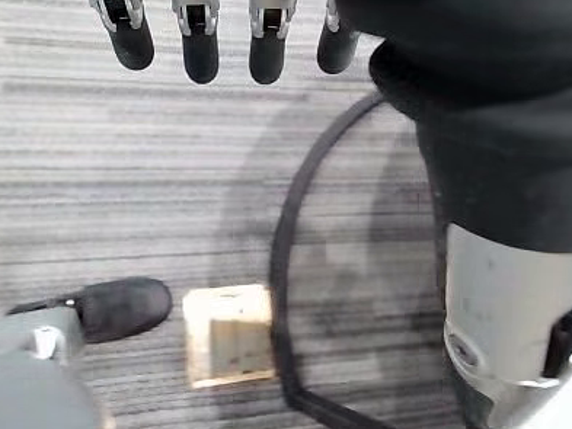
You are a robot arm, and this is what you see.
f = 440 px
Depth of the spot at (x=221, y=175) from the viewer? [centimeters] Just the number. 59.1
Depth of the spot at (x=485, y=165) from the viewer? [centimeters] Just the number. 6.7
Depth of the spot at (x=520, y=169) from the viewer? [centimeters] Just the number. 6.5
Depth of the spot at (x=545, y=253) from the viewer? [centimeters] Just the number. 7.2
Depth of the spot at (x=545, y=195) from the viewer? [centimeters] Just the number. 6.6
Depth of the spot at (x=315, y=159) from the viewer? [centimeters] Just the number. 62.9
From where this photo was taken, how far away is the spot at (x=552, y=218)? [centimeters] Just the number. 6.8
